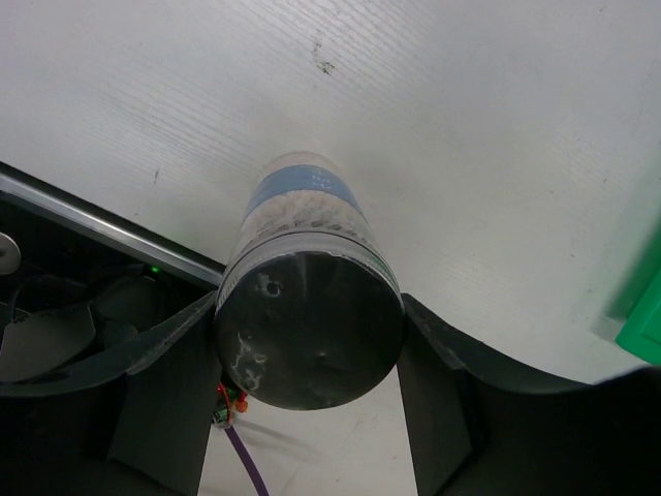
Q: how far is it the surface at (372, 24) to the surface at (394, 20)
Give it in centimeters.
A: 1.2 centimeters
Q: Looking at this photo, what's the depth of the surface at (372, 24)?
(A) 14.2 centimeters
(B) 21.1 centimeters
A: (B) 21.1 centimeters
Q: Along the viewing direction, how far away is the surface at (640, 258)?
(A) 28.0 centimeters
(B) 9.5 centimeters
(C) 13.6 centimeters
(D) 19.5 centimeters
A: (A) 28.0 centimeters
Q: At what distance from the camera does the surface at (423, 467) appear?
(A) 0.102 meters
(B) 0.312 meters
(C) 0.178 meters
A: (A) 0.102 meters
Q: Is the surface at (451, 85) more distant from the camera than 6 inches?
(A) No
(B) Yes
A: (B) Yes
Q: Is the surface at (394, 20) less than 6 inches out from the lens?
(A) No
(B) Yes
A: (A) No
